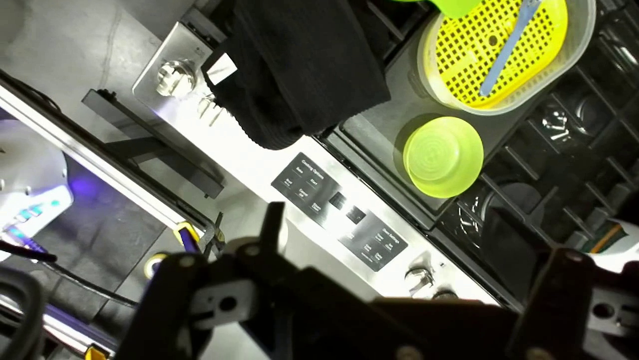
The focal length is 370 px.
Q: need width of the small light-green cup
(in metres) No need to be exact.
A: approximately 0.12 m
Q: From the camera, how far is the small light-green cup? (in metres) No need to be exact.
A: approximately 0.58 m
